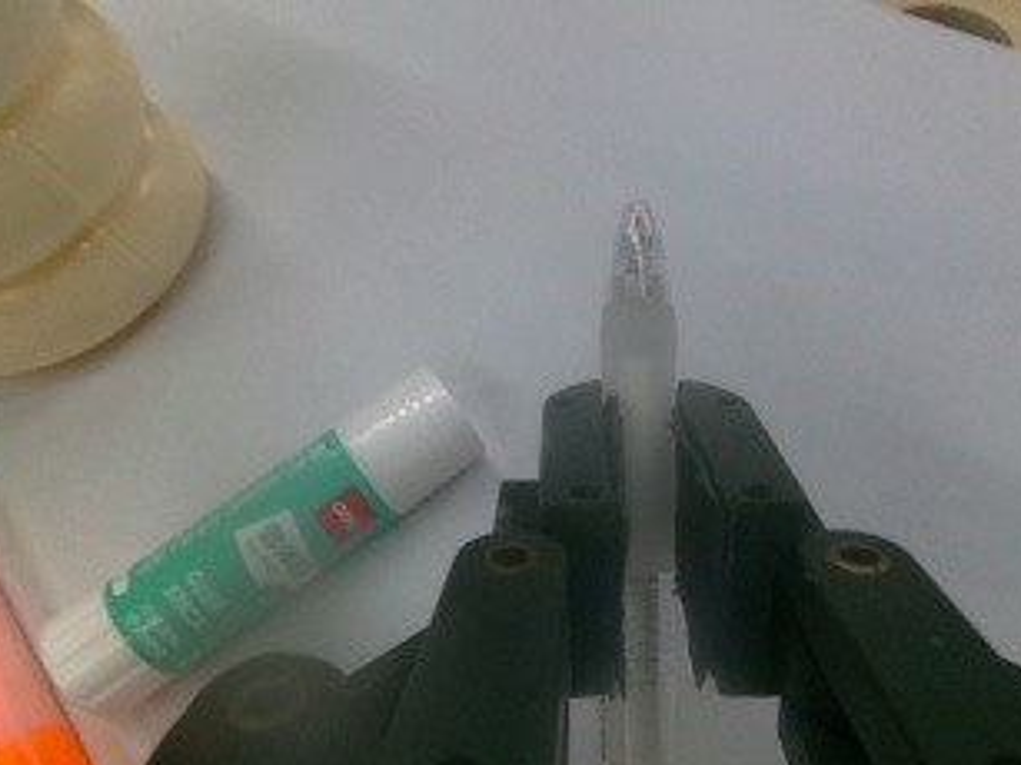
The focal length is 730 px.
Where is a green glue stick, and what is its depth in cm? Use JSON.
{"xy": [337, 490], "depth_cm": 15.4}
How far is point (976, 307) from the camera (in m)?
0.187
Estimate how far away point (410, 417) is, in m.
0.160
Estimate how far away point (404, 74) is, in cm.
25.3
